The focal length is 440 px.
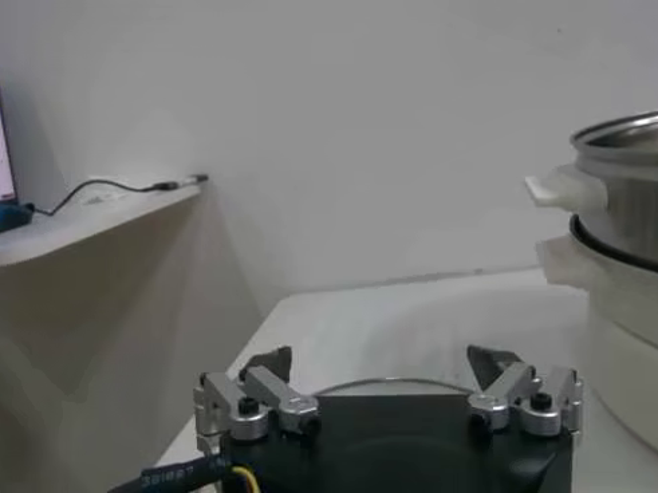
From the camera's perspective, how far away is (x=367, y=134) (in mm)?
662

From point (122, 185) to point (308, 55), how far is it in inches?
14.17

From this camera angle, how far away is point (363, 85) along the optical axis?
643mm

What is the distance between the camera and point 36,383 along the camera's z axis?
0.985 meters

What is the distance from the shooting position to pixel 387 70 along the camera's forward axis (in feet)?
2.062

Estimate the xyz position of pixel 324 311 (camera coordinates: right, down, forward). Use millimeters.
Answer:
(-5, 98, 666)

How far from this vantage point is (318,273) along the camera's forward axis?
2.455 ft

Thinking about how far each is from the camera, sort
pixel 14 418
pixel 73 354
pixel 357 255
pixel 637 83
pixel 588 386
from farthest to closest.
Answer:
pixel 14 418 > pixel 73 354 > pixel 357 255 > pixel 637 83 > pixel 588 386

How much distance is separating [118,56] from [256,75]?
235mm

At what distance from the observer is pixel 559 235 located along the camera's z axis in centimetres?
63.3

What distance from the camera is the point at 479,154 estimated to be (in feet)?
2.067

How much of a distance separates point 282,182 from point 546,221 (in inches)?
16.08

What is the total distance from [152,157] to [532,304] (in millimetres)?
637

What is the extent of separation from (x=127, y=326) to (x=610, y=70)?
909 mm

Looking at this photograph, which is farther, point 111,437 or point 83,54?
point 111,437

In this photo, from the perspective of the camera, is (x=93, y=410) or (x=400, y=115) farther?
(x=93, y=410)

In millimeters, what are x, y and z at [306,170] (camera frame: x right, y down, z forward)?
(-34, -119, 702)

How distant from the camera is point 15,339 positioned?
961mm

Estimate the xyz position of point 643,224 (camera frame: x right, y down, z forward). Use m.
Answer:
(0.189, -0.013, 0.253)

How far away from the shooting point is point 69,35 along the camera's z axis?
2.419 ft

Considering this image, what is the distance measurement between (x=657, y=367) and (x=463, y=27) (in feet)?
1.613

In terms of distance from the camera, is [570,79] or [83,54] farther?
[83,54]

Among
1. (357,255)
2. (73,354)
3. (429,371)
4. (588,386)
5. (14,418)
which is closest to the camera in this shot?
(588,386)
